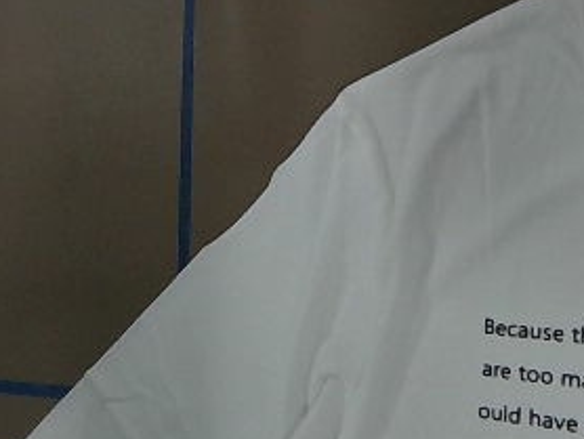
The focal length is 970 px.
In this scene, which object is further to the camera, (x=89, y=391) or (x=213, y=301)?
(x=89, y=391)

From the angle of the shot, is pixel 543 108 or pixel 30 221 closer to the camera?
pixel 543 108

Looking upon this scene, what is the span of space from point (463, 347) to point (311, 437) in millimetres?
116

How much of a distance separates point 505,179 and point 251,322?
19.5cm

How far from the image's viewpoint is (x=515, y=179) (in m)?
0.53

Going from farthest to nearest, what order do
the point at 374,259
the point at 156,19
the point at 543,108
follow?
1. the point at 156,19
2. the point at 374,259
3. the point at 543,108

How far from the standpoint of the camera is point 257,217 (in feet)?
2.08

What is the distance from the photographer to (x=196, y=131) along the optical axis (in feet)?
2.20

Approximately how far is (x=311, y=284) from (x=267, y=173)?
0.08 m

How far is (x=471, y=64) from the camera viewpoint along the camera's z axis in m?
0.55

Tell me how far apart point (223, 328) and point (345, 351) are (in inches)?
3.78

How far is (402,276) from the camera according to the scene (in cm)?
57.0

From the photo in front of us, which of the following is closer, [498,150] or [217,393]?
[498,150]

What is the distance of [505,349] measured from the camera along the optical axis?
53.1 cm

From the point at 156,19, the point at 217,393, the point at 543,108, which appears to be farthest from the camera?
the point at 156,19

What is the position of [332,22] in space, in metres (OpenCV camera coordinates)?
(0.026, -0.125, 0.609)

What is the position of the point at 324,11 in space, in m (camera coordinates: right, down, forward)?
(0.021, -0.133, 0.614)

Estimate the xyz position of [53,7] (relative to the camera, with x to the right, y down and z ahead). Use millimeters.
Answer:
(-187, -167, 764)

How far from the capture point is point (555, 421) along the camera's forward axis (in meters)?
0.51

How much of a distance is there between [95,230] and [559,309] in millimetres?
355

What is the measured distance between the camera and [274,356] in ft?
2.04

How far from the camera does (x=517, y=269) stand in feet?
1.74

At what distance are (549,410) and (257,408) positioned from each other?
0.19 meters
